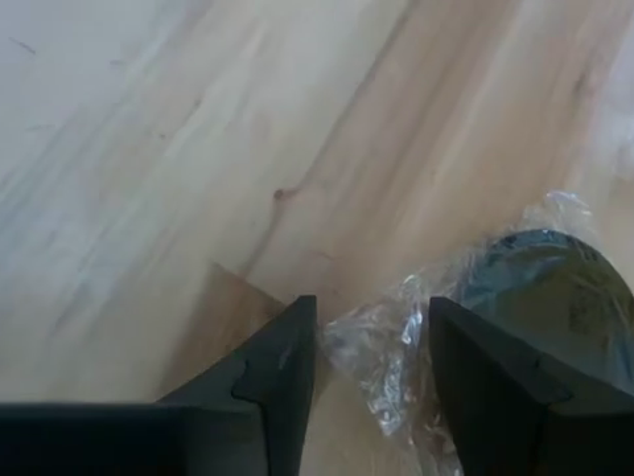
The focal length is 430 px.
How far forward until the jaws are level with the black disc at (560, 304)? Approx. 0.9 centimeters
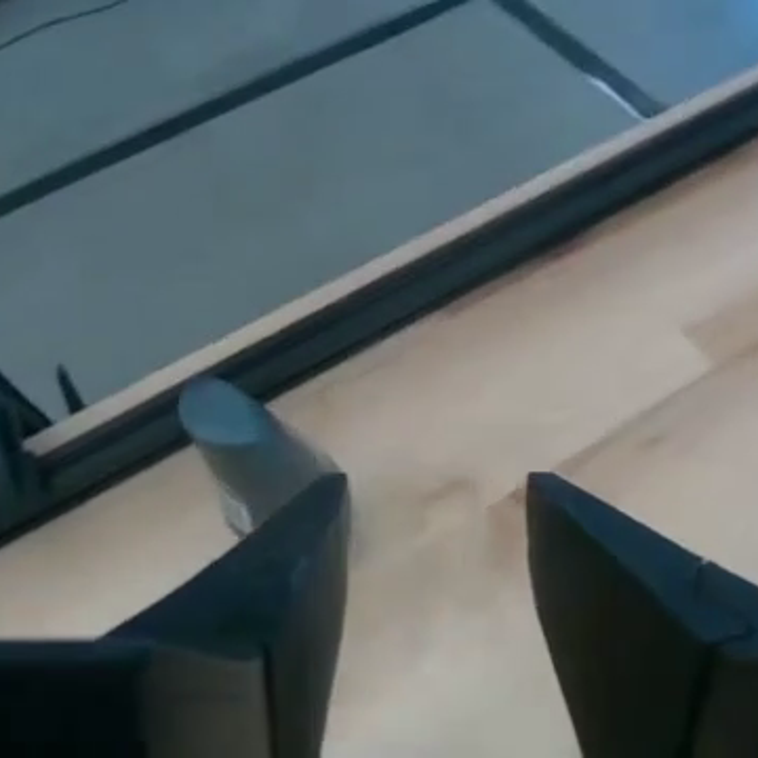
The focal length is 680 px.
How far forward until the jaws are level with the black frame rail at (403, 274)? Approx. 22.8 centimeters
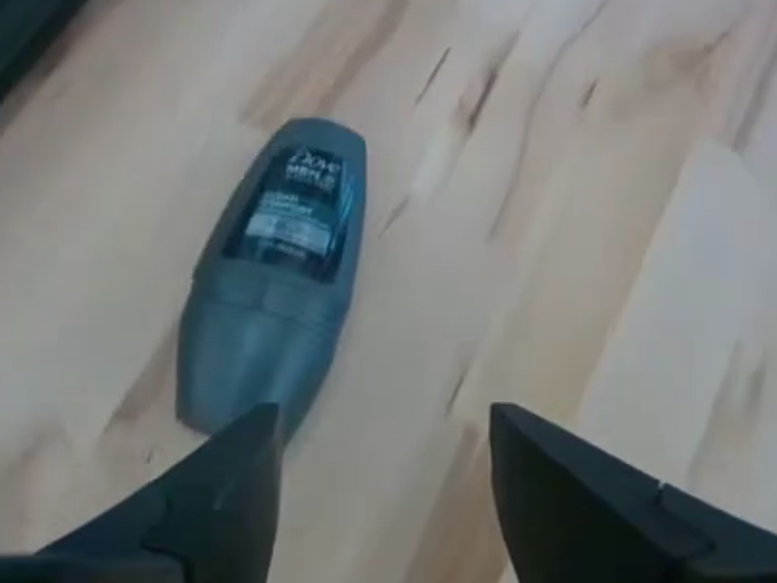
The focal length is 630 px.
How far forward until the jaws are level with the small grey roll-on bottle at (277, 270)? Approx. 6.7 centimeters
